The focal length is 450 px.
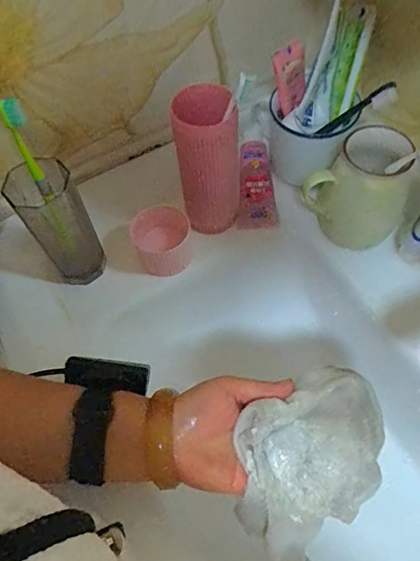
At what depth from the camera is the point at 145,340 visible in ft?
1.686

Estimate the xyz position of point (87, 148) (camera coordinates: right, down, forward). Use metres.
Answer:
(-0.144, -0.155, 0.528)

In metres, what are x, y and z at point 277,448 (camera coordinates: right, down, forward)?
(0.052, 0.129, 0.345)

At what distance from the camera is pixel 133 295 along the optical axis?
0.492 meters

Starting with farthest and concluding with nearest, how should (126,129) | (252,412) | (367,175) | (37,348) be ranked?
(126,129)
(37,348)
(367,175)
(252,412)

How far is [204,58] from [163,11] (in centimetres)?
7.4

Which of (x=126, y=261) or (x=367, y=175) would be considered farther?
(x=126, y=261)

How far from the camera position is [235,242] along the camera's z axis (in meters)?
0.515

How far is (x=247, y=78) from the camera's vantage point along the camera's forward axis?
14.91 inches

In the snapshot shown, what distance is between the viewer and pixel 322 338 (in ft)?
1.748

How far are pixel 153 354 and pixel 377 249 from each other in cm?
28.2

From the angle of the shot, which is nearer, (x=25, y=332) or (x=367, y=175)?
(x=367, y=175)

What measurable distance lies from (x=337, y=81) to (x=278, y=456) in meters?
0.394

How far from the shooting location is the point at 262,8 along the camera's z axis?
1.645 feet

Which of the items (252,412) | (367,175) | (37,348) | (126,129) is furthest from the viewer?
(126,129)

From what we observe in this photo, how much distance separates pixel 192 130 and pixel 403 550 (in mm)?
447

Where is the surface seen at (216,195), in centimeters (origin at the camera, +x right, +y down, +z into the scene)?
(0.7, -9.1, 48.2)

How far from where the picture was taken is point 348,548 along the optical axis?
0.453 meters

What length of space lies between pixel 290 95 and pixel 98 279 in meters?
0.297

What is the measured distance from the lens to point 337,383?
36.0 cm

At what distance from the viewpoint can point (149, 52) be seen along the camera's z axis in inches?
18.94

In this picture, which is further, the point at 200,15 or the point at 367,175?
the point at 200,15

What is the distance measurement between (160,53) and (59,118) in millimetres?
130
